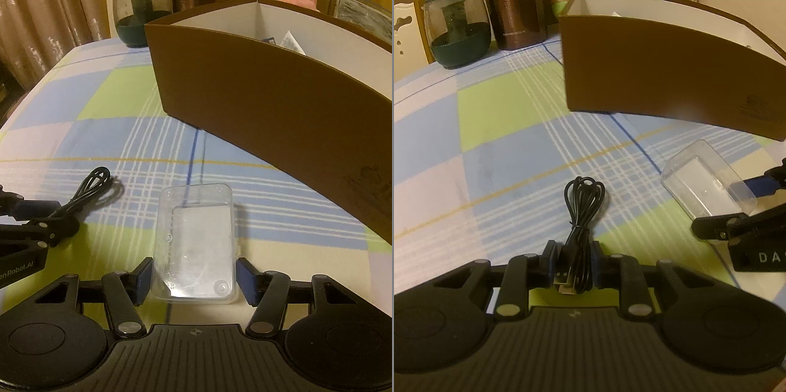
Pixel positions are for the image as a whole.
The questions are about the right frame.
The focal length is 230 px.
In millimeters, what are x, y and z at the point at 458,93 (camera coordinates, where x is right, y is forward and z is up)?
(-201, 278, 160)

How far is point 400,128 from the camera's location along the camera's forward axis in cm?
24.1

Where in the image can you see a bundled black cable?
[582,208]

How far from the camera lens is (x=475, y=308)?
0.056 meters

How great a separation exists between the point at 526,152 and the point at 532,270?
15.1cm

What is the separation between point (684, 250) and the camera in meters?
0.175

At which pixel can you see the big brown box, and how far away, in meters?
(671,69), 0.193 meters

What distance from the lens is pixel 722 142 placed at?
0.239 meters

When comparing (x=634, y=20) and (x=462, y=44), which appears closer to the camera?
(x=634, y=20)

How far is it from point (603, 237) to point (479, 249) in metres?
0.103

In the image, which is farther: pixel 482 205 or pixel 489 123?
pixel 489 123

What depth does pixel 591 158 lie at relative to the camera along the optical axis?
0.722 feet

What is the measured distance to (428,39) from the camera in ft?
0.843

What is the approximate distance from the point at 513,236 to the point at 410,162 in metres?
0.177

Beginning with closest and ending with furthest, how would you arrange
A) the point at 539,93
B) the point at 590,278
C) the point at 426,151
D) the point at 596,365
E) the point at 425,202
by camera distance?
the point at 596,365, the point at 590,278, the point at 425,202, the point at 426,151, the point at 539,93

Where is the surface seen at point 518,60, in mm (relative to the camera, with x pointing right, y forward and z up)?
(-121, 327, 237)

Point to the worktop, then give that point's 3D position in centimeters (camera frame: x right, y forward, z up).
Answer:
(429, 150), at (-19.4, 21.9, 5.5)

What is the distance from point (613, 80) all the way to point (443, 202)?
0.698ft

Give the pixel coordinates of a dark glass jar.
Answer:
[458, 32]

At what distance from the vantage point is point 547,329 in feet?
0.172

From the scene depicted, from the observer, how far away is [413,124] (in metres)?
0.244
